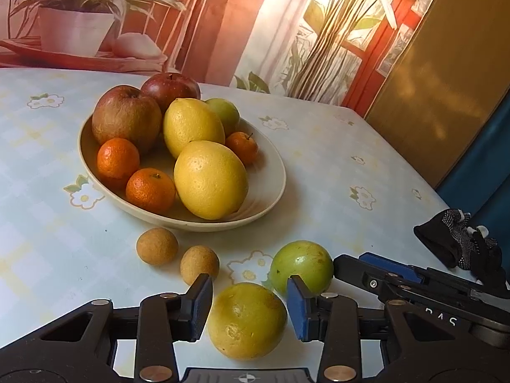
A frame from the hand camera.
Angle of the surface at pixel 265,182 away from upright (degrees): 49
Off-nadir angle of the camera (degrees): 53
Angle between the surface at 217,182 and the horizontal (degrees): 49
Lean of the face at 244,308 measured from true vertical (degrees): 64
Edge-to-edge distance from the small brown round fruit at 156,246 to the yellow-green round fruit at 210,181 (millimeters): 25
